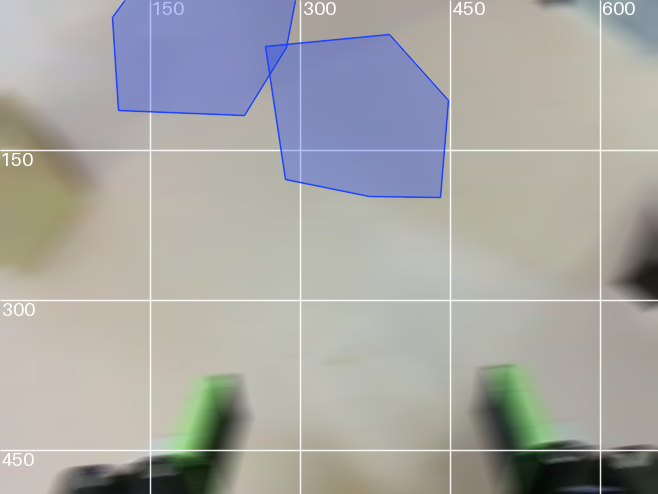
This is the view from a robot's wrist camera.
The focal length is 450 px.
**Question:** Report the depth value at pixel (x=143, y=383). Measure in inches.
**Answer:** Around 10.1 in.

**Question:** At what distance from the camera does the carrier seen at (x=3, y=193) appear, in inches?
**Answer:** Around 9.8 in.

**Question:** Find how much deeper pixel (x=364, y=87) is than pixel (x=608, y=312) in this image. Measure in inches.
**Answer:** Around 3.0 in.

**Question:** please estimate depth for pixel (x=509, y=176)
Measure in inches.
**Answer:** Around 10.0 in.

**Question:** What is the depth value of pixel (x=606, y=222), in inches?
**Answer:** Around 9.2 in.

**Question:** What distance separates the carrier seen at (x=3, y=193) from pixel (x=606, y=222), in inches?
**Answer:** Around 15.1 in.

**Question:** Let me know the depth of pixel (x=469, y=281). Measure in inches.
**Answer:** Around 9.4 in.

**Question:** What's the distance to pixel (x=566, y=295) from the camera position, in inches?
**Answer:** Around 8.9 in.

